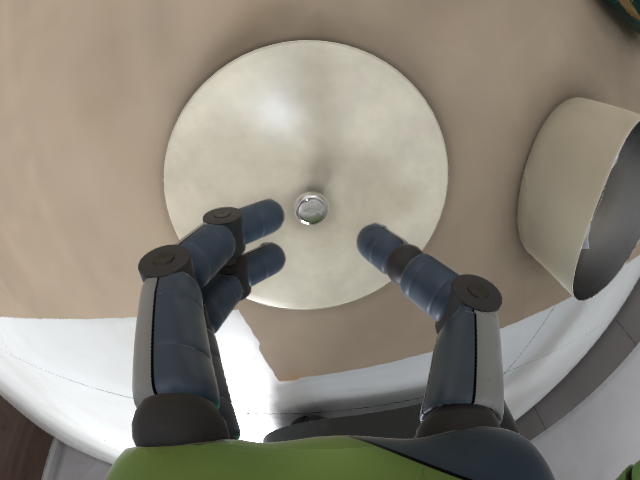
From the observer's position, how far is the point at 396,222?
0.602 feet

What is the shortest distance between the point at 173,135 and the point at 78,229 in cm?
14.9

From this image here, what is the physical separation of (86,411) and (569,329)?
4.155 ft

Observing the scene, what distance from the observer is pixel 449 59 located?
14.0cm

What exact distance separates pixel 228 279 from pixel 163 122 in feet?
0.41

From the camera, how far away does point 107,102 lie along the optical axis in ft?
0.42

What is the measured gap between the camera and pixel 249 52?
4.73 inches

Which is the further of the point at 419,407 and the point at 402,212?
the point at 419,407

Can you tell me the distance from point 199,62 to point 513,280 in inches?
14.71

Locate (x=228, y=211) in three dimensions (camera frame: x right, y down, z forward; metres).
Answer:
(-0.036, -0.011, 0.101)

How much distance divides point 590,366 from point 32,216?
4.861ft

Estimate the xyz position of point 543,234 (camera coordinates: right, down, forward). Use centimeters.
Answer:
(19.7, -0.5, 17.6)

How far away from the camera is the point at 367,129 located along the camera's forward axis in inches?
5.83

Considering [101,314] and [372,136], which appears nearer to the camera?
[372,136]

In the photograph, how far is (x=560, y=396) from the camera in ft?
2.16

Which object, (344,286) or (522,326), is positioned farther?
(522,326)

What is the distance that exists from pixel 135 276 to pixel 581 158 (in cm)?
39.1

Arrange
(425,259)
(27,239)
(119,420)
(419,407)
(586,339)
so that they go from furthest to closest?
1. (586,339)
2. (119,420)
3. (419,407)
4. (27,239)
5. (425,259)

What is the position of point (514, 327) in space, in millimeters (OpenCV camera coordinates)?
(309, 139, 328)

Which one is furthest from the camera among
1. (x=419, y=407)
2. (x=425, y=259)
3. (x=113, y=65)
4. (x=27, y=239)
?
(x=419, y=407)

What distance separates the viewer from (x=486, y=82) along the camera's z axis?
5.83 inches

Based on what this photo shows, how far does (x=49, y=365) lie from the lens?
1.000 ft

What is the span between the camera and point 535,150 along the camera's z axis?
0.17 m
